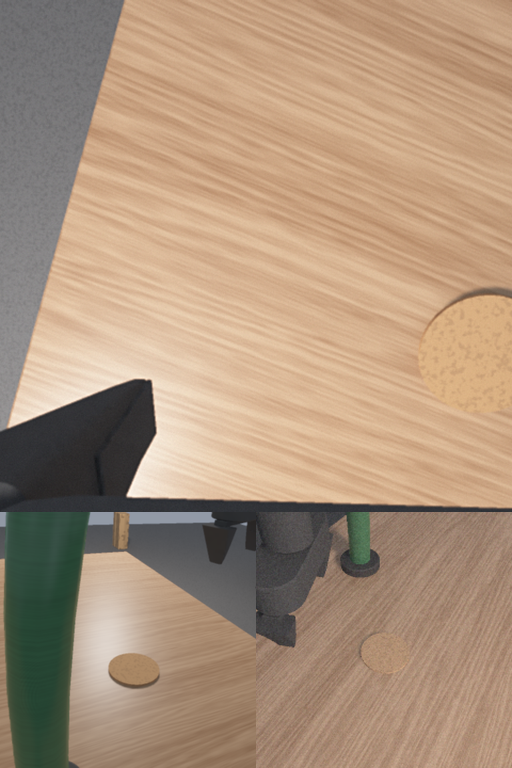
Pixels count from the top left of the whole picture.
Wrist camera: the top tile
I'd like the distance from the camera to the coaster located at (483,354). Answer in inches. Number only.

12.3

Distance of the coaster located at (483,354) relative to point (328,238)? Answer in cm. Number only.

13.2

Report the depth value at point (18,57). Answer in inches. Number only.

39.6

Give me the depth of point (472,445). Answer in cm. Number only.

33.6

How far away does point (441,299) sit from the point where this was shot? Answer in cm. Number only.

31.1

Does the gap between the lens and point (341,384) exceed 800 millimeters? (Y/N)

N

